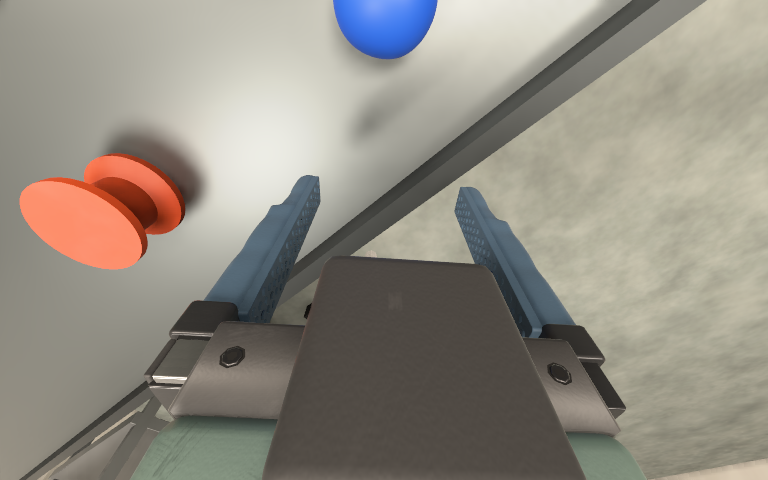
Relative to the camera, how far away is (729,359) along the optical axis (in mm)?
1845

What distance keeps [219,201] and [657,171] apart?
1526 mm

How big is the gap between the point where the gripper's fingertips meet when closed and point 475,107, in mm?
90

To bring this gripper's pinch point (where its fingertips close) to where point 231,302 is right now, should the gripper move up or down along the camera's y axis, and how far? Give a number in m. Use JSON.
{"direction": "down", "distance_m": 0.045}

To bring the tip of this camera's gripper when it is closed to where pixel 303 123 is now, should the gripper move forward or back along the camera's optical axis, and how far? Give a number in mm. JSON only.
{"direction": "forward", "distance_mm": 31}

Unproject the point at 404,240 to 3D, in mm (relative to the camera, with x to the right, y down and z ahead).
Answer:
(96, 2, 1320)

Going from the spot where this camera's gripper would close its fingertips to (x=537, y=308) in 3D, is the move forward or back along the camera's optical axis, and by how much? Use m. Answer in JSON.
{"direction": "back", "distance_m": 0.080}

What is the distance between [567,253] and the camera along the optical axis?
1354mm

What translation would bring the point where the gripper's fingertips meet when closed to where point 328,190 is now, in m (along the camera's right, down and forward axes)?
(-0.048, -0.013, 0.061)

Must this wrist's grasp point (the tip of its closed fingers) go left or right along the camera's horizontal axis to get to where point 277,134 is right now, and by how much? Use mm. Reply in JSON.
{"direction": "left", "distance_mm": 80}

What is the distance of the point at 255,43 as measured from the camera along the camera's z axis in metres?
0.171

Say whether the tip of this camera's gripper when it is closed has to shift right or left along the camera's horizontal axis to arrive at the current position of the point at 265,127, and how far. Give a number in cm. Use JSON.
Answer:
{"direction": "left", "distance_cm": 8.7}

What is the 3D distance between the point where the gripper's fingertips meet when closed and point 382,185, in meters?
0.060

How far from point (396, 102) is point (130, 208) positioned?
20.2 centimetres

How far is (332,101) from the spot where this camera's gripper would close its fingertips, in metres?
0.080

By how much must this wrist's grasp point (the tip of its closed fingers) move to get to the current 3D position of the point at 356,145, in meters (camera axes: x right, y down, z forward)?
(-0.023, -0.042, 0.040)

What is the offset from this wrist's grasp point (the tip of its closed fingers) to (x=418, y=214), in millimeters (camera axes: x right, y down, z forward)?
(149, -85, 1072)

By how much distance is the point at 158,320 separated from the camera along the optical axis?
12.73 inches

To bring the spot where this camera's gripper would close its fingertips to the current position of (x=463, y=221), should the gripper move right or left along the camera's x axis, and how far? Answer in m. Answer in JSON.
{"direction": "right", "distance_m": 0.040}

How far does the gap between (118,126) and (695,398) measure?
136.57 inches
